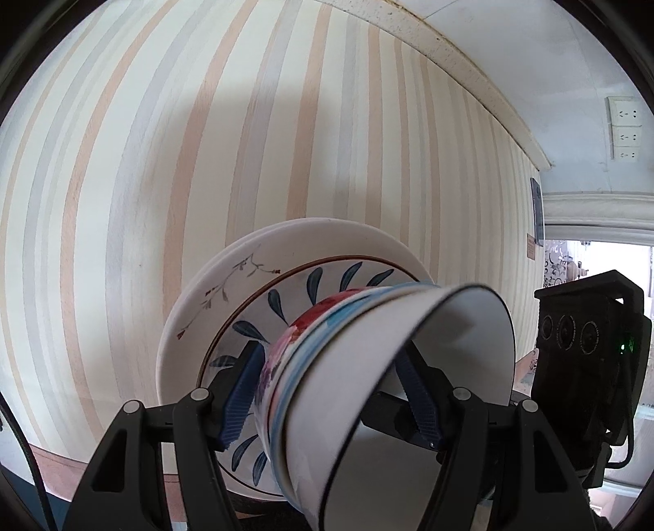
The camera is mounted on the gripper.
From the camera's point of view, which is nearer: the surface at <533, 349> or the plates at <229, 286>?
the plates at <229, 286>
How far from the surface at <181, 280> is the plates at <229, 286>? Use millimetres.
49 mm
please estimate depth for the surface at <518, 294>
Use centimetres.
36.9 cm
